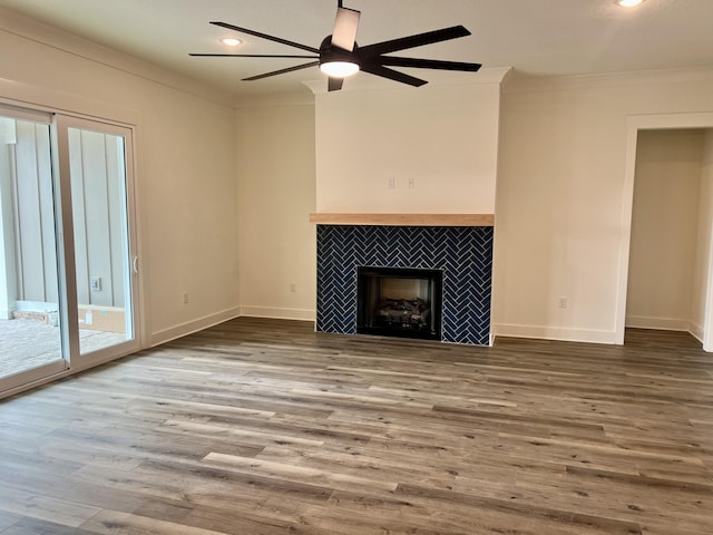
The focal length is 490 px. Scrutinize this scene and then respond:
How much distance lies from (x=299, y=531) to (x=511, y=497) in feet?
3.30

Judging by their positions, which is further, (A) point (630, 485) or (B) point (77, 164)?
(B) point (77, 164)

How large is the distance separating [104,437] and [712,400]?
4109 millimetres

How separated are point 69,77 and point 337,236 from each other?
9.30ft

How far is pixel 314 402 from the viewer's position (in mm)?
3461

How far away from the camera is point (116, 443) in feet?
9.34

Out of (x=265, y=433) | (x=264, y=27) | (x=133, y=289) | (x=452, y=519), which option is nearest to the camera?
(x=452, y=519)

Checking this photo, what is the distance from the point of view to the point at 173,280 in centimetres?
514

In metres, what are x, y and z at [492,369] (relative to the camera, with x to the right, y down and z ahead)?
(1.18, 0.88, 4.23)

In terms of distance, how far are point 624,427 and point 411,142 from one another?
10.7ft

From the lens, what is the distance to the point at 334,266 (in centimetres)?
549

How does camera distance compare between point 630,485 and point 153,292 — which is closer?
point 630,485

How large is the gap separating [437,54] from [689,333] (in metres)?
4.13

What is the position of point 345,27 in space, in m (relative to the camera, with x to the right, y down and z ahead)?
(-0.05, -1.10, 2.24)

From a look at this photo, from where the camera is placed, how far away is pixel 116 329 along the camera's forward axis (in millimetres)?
4547

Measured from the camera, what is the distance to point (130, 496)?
7.59ft

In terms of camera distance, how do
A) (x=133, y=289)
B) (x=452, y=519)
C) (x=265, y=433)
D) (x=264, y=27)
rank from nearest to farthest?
(x=452, y=519), (x=265, y=433), (x=264, y=27), (x=133, y=289)

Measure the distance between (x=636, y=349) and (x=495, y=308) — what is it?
1.41m

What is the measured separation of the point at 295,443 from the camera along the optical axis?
2854 mm

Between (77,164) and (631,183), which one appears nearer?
(77,164)

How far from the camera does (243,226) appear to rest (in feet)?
20.6

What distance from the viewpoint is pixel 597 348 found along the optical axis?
16.2ft

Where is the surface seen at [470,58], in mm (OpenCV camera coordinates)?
(1015, -1857, 4363)
